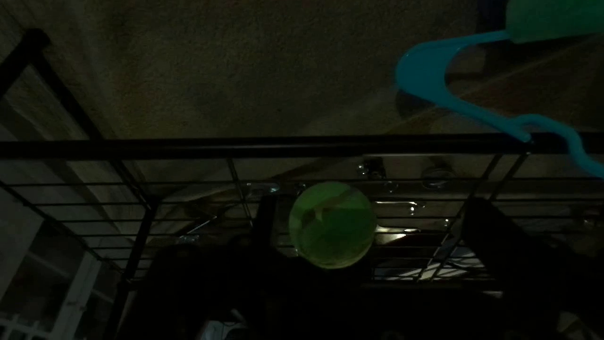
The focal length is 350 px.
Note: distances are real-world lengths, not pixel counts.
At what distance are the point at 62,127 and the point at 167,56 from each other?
19.7cm

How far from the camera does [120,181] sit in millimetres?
508

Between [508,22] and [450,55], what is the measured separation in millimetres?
40

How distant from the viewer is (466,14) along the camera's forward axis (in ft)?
0.955

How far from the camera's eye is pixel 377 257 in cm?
67.1

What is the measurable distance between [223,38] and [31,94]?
237 millimetres

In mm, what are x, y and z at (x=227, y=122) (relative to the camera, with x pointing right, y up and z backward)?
(-89, 57, -398)

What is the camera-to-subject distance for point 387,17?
29.3 centimetres

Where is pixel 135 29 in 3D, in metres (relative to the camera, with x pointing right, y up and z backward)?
(-0.148, 0.125, -0.304)

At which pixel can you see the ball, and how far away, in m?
[332, 225], 0.228 m

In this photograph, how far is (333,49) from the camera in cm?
31.9

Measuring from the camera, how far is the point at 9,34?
31.5 cm

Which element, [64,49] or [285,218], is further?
[285,218]

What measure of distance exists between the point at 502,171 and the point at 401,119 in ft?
0.645

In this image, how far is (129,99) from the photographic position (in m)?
0.372

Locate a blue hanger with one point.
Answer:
[424,75]

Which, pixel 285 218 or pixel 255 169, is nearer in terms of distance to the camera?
pixel 255 169

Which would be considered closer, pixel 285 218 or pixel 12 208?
pixel 285 218

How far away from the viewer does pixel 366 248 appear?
238 mm
